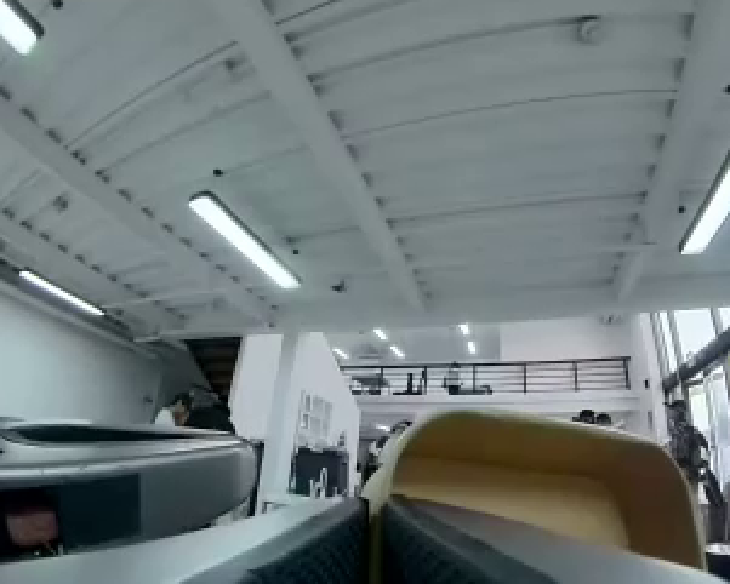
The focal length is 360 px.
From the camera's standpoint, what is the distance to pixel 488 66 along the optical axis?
1744 millimetres

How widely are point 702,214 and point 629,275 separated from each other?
1260 mm

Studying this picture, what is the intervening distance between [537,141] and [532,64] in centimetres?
55.5

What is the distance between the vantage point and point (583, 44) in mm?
1525

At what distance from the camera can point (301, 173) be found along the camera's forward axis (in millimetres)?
2597

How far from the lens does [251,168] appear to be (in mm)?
2582

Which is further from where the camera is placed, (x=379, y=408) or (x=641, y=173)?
(x=379, y=408)

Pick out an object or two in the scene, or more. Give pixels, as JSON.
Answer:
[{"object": "container", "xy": [527, 481]}]

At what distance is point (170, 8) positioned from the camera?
1.528 m

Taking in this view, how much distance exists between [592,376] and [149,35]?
5801 millimetres

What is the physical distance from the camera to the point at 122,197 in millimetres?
2903

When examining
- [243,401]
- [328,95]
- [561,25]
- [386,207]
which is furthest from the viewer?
[243,401]

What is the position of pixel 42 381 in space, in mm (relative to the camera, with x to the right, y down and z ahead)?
(-4511, 1196, 4088)

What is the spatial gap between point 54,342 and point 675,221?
7318 mm

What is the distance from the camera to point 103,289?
4490mm

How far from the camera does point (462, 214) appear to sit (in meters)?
2.848

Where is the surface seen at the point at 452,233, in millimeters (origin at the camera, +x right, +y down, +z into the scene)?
(746, -503, 3076)

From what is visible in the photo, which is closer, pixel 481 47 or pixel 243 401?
pixel 481 47
